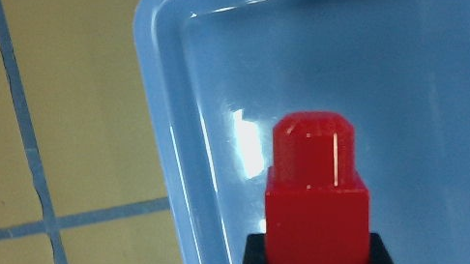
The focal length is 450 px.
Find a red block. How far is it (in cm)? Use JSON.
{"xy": [317, 199], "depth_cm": 13.5}
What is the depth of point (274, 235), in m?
0.136
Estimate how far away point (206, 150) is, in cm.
32.5
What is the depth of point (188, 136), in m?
0.313
